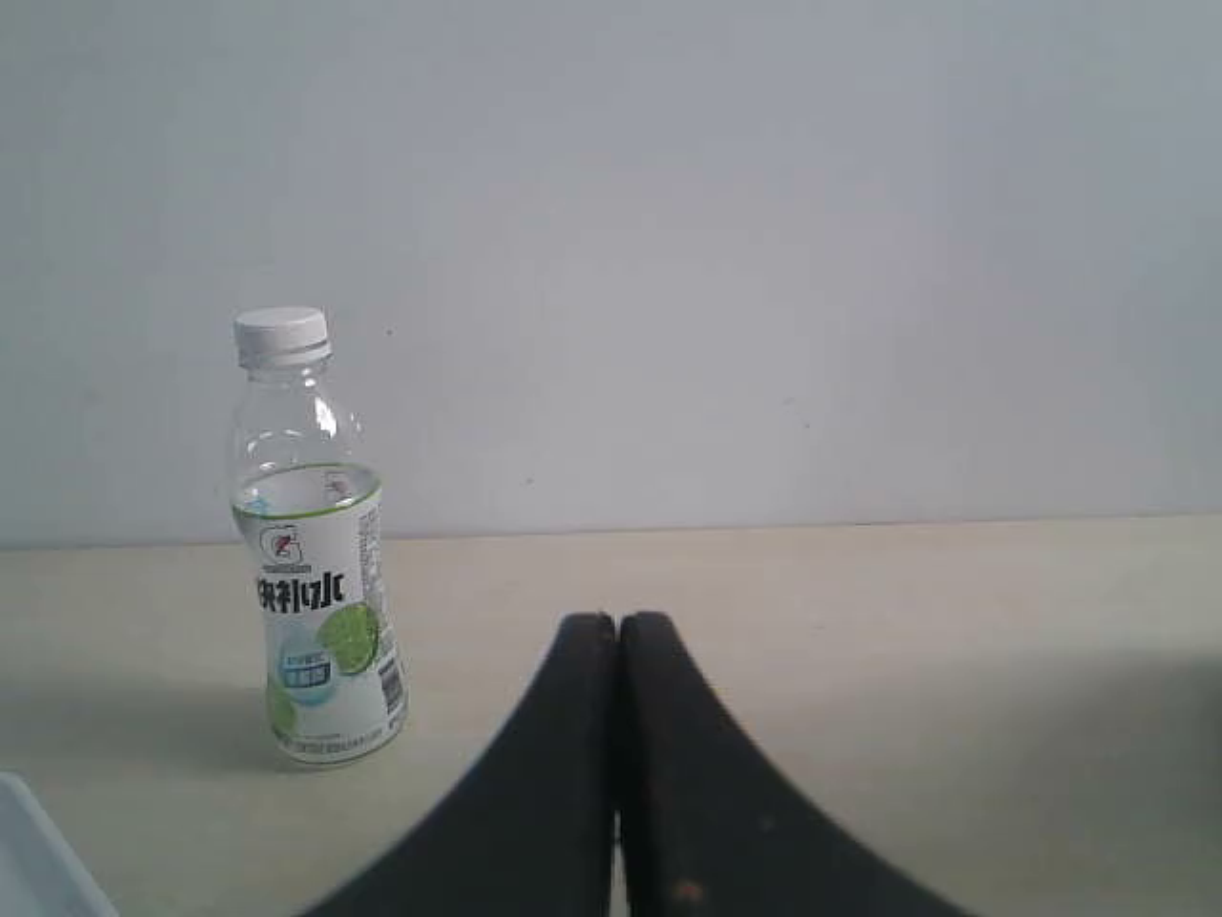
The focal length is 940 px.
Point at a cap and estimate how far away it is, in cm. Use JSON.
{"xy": [283, 339], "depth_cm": 40.9}
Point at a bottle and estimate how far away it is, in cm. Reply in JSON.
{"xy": [319, 575], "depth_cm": 42.9}
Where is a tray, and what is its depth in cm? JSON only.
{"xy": [29, 849], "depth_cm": 43.8}
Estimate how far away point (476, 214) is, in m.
0.647
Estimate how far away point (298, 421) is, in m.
0.418
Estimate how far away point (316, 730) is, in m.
0.461
